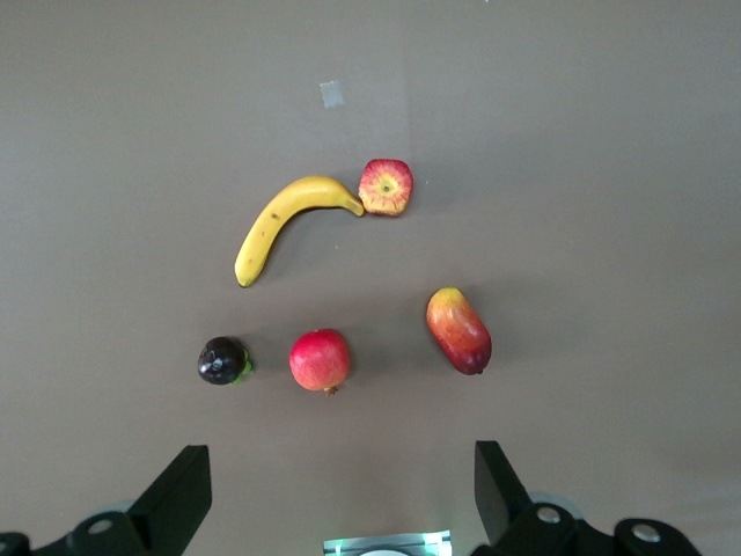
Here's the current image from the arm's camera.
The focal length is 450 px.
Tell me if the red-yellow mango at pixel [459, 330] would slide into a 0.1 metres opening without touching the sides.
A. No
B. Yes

B

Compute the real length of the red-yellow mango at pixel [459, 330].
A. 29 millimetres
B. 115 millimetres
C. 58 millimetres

B

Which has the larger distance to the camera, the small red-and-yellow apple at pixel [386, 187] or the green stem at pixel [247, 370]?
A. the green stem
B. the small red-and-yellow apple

A

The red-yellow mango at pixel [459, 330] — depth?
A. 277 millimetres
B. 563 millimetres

B

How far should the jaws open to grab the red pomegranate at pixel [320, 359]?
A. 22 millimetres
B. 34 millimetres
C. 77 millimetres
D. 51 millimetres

C

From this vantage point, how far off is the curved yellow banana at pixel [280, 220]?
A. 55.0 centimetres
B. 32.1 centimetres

A

